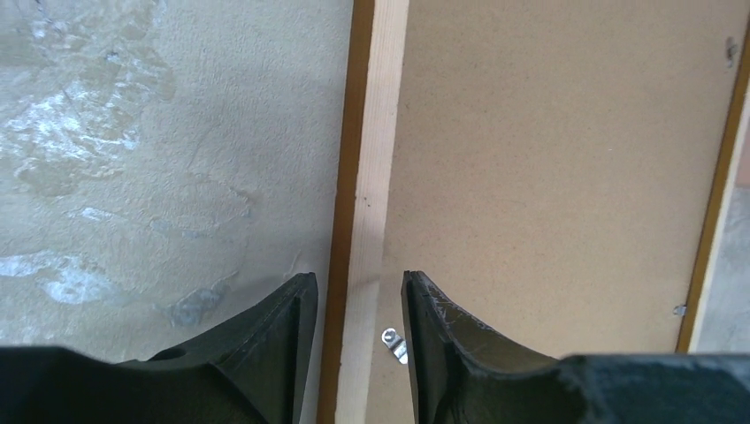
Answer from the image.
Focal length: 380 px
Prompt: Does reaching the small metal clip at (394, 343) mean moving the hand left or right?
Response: right

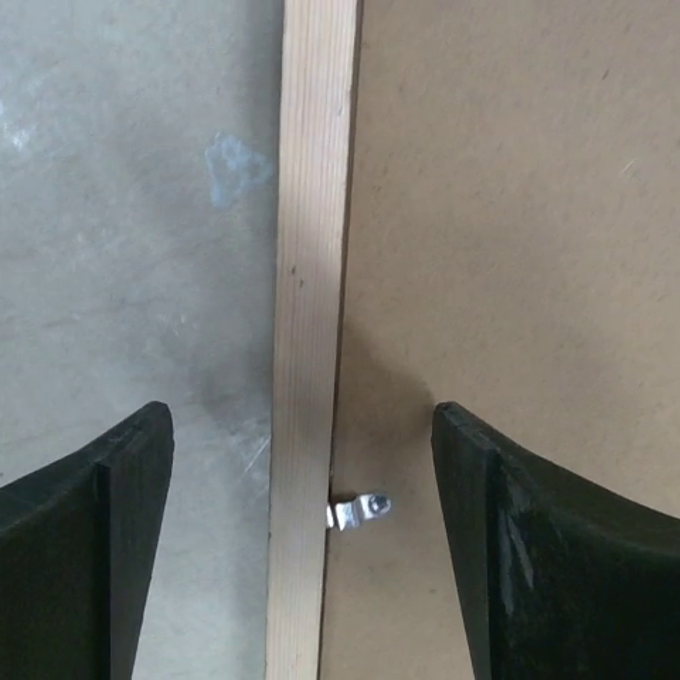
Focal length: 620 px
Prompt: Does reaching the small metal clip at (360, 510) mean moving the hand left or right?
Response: right

